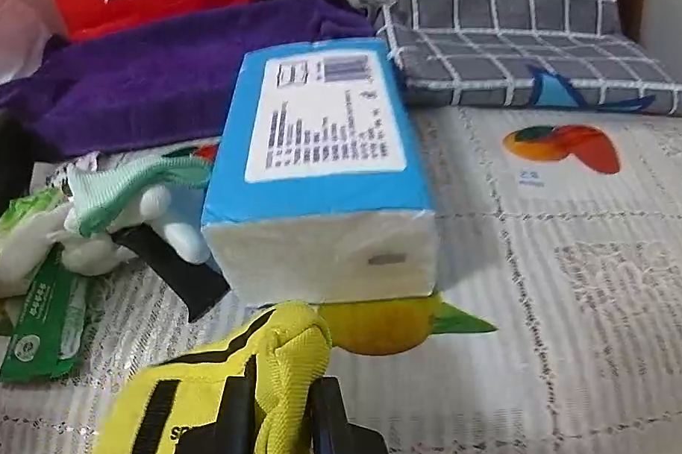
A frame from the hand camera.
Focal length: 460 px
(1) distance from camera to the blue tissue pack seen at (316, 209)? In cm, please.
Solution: around 16.4cm
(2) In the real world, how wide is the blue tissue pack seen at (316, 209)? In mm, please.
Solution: around 85mm
